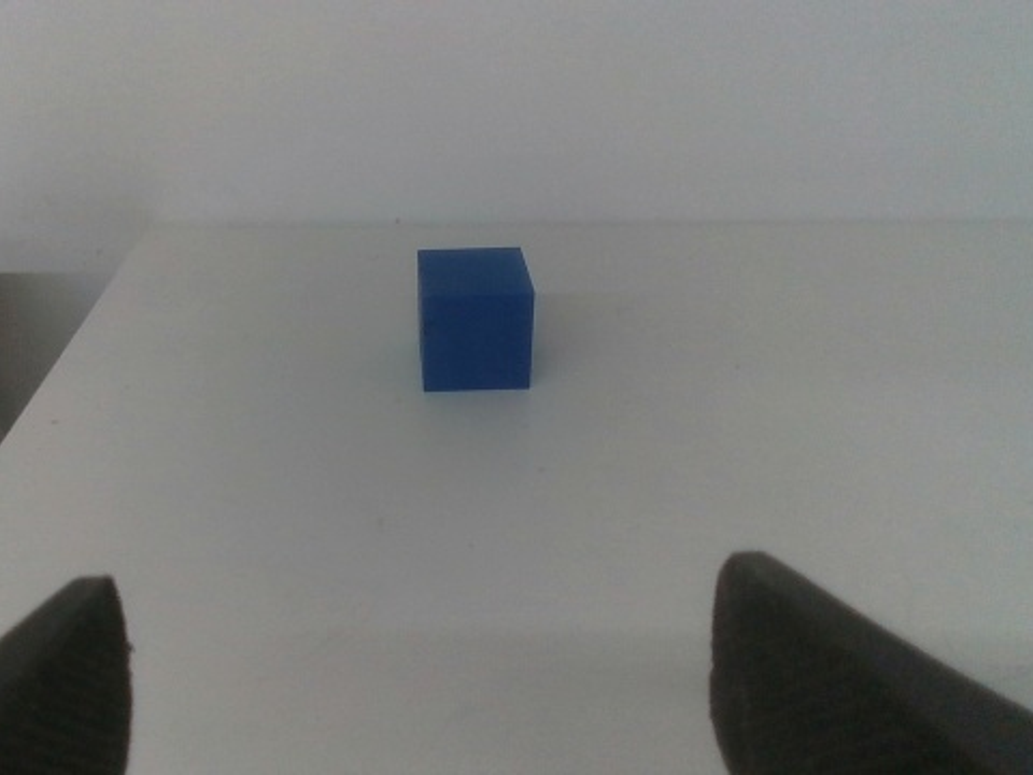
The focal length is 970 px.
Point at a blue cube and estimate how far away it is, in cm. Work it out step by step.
Position in the image: (474, 278)
Edges: (474, 250), (479, 388)
Apparent size = √((479 - 474)² + (388 - 250)²) = 138 px
True size ≈ 6.5 cm
Depth = focal length × true size / apparent size = 970 × 6.5 / 138 = 45.7 cm
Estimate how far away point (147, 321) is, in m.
0.536
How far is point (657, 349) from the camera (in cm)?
48.7
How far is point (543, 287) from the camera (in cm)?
55.4
